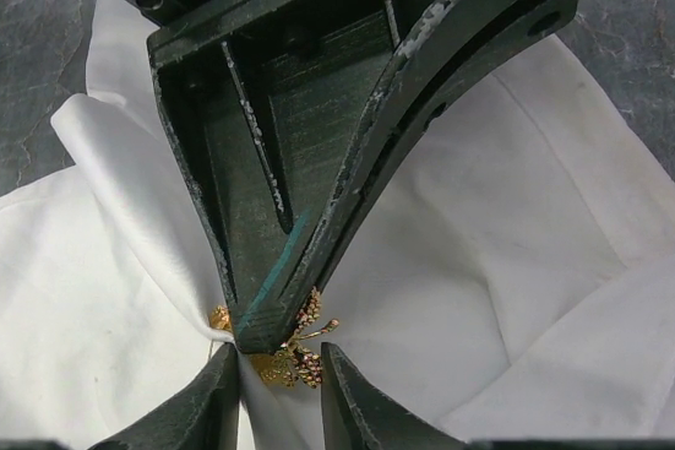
Q: Which half of the photo would you search to find the part of the shirt near (47, 307), left or right?
A: left
Q: To get the shirt near (47, 307) more centred, should the arm rotate the camera a bit right?
A: no
